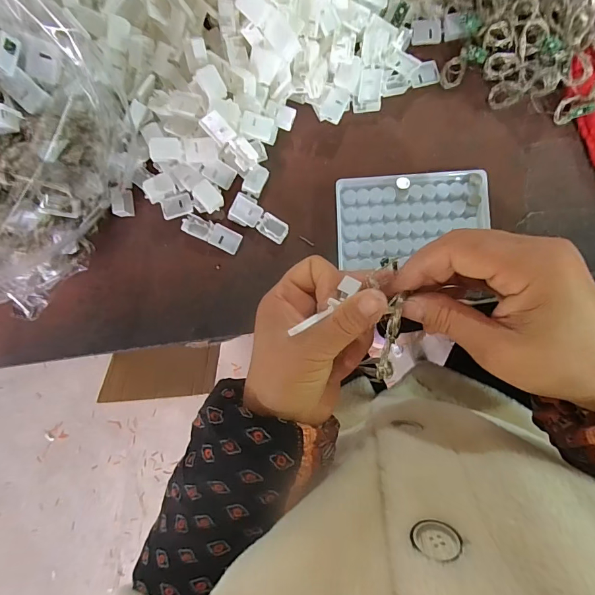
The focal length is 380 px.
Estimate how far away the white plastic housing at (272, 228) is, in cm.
35.3
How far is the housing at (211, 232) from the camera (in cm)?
35.7
